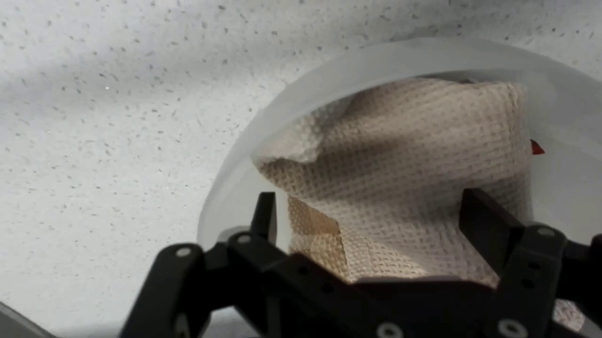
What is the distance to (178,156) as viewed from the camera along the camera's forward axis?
223 millimetres

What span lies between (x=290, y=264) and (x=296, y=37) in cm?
12.2

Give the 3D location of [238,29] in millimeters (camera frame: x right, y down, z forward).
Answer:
(-32, -70, 172)

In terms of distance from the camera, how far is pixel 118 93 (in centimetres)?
19.5

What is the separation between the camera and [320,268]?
0.095 metres

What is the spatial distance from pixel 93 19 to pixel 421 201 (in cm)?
18.2

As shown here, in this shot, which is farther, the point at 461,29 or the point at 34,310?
the point at 34,310

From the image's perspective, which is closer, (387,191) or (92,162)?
(387,191)

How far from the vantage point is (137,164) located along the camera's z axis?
227mm

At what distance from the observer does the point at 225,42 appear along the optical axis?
0.578 ft

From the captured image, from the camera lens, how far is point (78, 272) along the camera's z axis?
30.9cm

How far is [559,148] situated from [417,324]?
18.6cm

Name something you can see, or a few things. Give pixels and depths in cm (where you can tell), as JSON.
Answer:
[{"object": "beige woven cloth", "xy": [413, 154], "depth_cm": 15.6}, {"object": "translucent white bowl", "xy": [423, 57]}]

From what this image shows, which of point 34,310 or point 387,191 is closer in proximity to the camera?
point 387,191

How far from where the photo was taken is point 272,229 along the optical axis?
138mm

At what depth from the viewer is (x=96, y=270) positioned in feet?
1.006

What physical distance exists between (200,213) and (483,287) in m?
0.205

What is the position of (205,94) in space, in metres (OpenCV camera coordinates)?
(-0.055, -0.043, 0.194)
